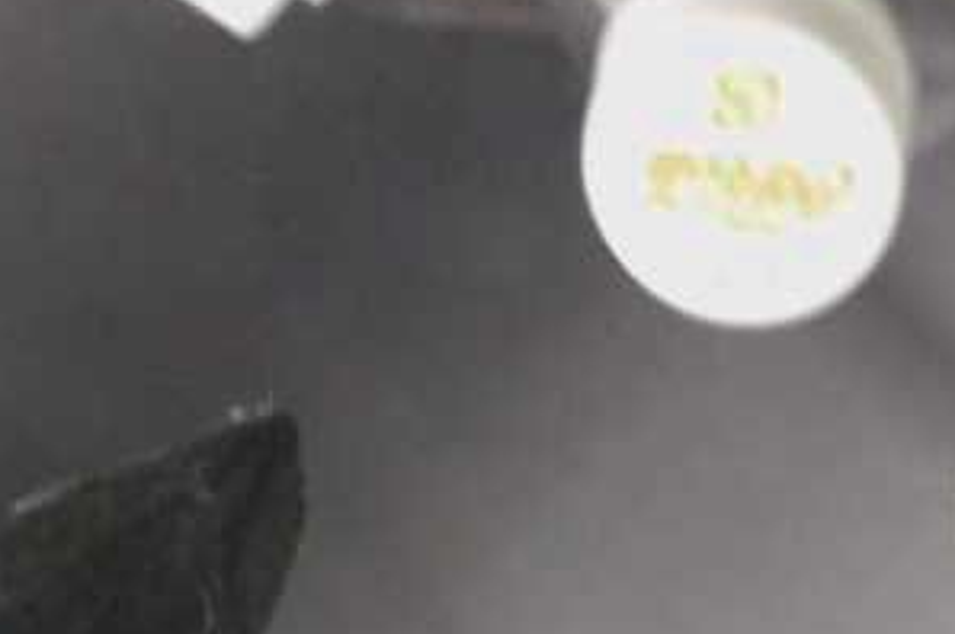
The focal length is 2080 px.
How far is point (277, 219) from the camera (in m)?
0.440
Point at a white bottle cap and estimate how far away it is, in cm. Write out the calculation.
Pixel: (754, 78)
Endpoints: (589, 102), (909, 150)
Size in the image = √((909 − 589)² + (150 − 102)²) = 324 px
Physical size ≈ 3.2 cm
Depth = focal length × physical size / size in the image = 2080 × 3.2 / 324 = 20.5 cm
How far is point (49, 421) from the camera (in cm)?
47.2
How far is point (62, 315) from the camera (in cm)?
45.9
